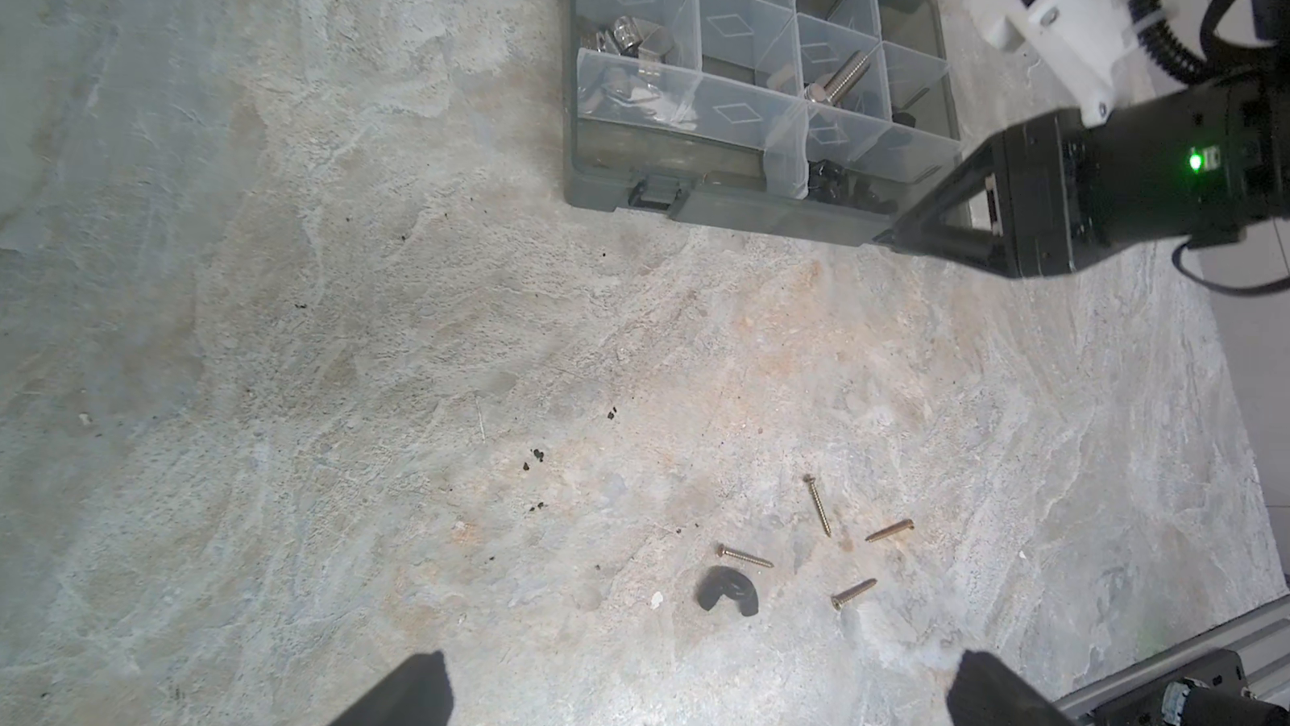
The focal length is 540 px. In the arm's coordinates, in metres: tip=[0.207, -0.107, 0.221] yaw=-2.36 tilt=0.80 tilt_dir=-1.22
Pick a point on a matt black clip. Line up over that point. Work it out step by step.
Matt black clip: at (729, 586)
Going straight down, the gripper lands at: (531, 575)
Error right in the image ≈ 0.112 m
Error up in the image ≈ -0.010 m
Image right, in the arm's axes = (cos(yaw), sin(yaw)) = (cos(-2.36), sin(-2.36)) = (-0.710, -0.704)
Image up, in the arm's axes = (-sin(yaw), cos(yaw)) = (0.704, -0.710)
Move = error right × image right + error up × image up = 0.112 × (-0.710, -0.704) + (-0.010) × (0.704, -0.710) = (-0.087, -0.072) m
New position = tip + move = (0.207, -0.107) + (-0.087, -0.072) = (0.120, -0.179) m
Distance to move = √((-0.087)² + (-0.072)²) = 0.113 m
Lined up before the move (within 0.02 m)? 0.113 ≥ 0.02, so no
